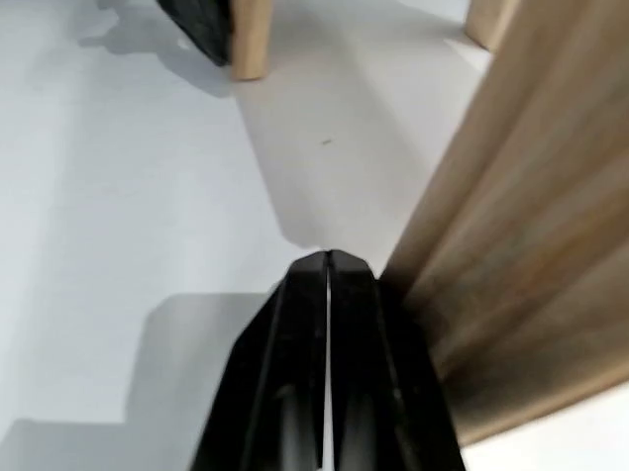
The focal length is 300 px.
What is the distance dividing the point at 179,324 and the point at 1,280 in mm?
66

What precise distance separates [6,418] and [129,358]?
33mm

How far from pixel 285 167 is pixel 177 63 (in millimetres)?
110

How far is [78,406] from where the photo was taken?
8.2 centimetres

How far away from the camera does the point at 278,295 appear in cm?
7.5

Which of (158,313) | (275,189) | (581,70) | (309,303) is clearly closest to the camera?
(581,70)

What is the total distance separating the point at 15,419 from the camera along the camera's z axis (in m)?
0.078

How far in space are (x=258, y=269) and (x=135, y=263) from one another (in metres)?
0.044

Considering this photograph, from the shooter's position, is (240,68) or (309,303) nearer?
(309,303)

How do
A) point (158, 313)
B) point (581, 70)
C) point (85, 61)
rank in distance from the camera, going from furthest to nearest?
1. point (85, 61)
2. point (158, 313)
3. point (581, 70)

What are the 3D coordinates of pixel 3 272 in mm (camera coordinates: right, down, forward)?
(-109, 13, 105)

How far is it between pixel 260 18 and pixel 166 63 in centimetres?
6.9

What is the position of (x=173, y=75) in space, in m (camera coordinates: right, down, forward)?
(-0.082, -0.093, 0.182)

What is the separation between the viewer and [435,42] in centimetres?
22.4

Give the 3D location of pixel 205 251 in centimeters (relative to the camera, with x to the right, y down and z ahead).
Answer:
(-4.1, 0.6, 11.4)

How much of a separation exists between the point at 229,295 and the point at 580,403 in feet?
0.307

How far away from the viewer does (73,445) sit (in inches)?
2.99

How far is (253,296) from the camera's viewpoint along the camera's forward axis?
104 mm

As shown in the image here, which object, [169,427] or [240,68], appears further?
[240,68]

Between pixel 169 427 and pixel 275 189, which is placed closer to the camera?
pixel 169 427

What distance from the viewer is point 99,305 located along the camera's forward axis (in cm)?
10.0

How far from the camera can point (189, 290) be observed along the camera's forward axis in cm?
10.5

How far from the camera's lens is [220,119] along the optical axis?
160mm
